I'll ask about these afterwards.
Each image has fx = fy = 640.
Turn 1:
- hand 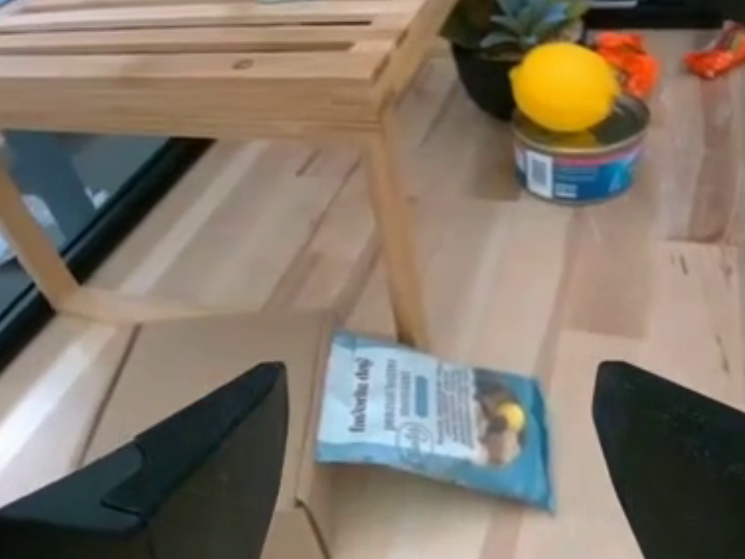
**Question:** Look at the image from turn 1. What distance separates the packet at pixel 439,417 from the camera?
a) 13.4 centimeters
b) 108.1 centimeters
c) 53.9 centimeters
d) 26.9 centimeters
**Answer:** d

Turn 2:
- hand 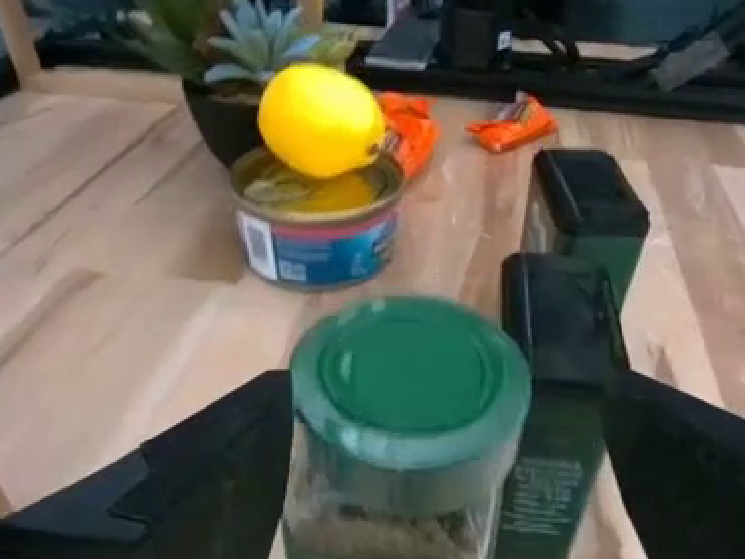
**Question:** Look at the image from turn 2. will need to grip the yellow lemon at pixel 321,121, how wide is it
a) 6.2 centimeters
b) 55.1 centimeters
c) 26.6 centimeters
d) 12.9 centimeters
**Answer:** a

